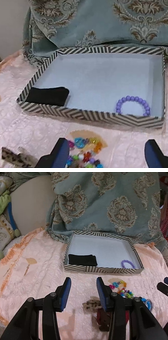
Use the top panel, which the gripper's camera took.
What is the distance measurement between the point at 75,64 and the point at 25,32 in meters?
0.280

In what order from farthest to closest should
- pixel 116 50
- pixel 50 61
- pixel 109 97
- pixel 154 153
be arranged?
pixel 50 61, pixel 116 50, pixel 109 97, pixel 154 153

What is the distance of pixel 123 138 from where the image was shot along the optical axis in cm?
24.8

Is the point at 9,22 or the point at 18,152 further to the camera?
the point at 9,22

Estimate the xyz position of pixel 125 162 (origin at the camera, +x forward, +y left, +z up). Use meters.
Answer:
(0.211, -0.061, -0.120)

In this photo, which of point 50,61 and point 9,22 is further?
point 9,22

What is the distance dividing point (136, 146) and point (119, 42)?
32.0 cm

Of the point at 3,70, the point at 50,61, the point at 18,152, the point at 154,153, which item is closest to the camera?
the point at 154,153

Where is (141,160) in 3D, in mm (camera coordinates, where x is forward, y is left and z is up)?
(206, -85, -116)

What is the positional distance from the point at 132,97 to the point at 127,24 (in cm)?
23.2

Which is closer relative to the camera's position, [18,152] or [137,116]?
[137,116]

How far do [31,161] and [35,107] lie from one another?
0.138 metres

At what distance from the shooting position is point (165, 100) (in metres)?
0.244

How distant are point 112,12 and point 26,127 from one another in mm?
387

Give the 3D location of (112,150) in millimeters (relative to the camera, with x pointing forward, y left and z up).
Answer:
(235, -45, -108)

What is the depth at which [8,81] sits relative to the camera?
52.5 centimetres

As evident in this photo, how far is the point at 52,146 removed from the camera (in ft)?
0.888

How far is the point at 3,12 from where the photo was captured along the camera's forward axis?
0.664 meters

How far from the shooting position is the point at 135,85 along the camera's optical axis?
338 mm

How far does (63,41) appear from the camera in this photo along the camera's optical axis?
522 mm

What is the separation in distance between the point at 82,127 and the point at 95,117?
3.3cm

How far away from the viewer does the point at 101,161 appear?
0.736ft

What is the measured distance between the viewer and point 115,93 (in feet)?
1.103
